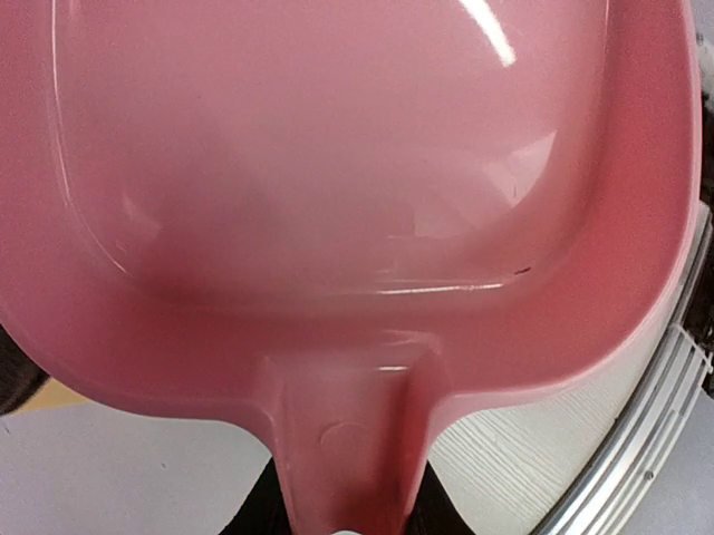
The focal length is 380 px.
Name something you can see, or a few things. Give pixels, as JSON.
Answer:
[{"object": "pink dustpan", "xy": [347, 202]}]

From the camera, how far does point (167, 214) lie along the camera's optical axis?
6.2 centimetres

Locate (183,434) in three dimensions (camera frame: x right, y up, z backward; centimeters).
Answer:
(-16.6, -17.7, -33.6)

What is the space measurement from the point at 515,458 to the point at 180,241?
1.274 ft

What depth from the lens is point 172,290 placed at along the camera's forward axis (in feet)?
0.21

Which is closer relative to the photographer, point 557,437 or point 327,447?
point 327,447

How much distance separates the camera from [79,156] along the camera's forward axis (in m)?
0.06

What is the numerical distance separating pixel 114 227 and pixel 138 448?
382 millimetres

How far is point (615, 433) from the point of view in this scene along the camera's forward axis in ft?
1.05

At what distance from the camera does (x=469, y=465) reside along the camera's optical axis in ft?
1.06

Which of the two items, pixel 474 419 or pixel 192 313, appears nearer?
pixel 192 313

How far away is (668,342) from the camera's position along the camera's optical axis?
13.46 inches

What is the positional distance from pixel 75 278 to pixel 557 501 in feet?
1.47

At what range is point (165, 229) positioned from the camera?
0.206ft

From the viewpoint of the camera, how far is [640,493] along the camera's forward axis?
0.29 meters

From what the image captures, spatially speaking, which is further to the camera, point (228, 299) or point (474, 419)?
point (474, 419)

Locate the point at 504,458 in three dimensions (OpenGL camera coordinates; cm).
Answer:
(16.0, -19.9, -32.5)

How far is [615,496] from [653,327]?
20.8cm
